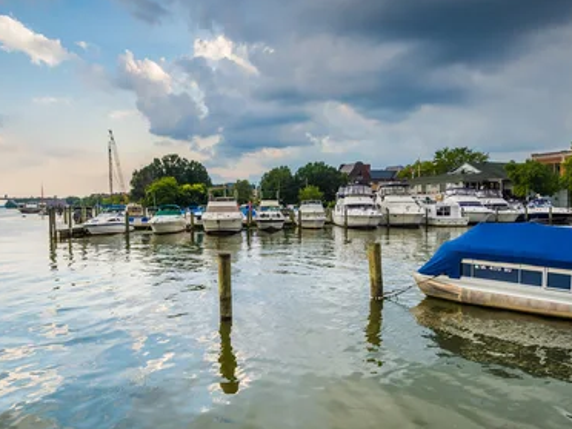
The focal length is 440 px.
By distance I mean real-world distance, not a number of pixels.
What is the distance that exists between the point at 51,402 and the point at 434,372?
718 cm

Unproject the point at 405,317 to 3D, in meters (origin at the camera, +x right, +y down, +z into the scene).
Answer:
(3.32, 2.95, 13.19)

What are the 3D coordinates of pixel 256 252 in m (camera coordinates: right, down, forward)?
(-2.06, 2.51, 28.50)

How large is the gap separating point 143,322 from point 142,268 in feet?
33.9

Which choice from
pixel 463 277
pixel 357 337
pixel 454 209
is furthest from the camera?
pixel 454 209

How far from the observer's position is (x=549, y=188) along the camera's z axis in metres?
71.7

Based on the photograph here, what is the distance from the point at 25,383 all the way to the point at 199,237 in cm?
3264

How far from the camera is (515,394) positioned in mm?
8236

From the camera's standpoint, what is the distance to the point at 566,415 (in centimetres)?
751

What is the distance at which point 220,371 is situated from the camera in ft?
29.0

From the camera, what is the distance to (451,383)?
8628 mm

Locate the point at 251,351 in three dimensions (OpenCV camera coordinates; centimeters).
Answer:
(-83, 311, 1000)

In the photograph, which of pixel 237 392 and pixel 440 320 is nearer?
pixel 237 392

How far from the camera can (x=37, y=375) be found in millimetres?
8225

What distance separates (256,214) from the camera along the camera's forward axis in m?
48.6

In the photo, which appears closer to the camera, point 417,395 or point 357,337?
point 417,395

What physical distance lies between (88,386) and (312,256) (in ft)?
64.7

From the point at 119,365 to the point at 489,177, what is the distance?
82258 mm

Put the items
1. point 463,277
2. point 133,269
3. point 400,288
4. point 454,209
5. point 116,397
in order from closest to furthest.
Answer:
point 116,397 < point 463,277 < point 400,288 < point 133,269 < point 454,209

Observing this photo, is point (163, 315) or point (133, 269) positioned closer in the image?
point (163, 315)

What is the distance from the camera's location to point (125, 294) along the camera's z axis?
1573 cm

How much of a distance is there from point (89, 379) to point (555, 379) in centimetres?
878

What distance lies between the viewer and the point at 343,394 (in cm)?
795
